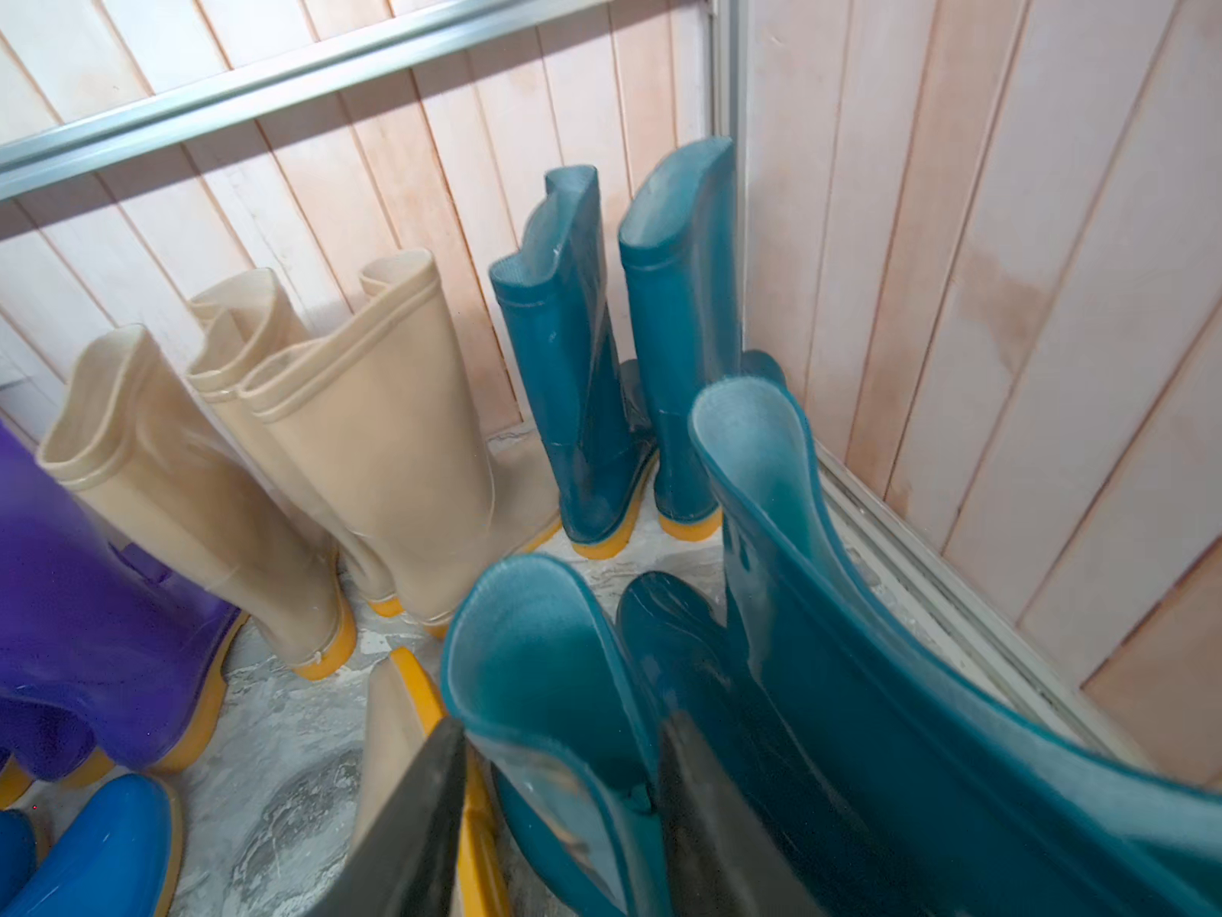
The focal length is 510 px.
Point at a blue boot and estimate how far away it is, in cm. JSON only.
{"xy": [547, 281], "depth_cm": 28.3}
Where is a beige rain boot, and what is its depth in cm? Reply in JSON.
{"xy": [134, 450], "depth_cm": 28.5}
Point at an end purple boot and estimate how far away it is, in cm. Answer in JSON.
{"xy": [8, 603], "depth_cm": 30.3}
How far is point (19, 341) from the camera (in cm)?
49.4
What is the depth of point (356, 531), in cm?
34.3
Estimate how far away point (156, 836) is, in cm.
35.6
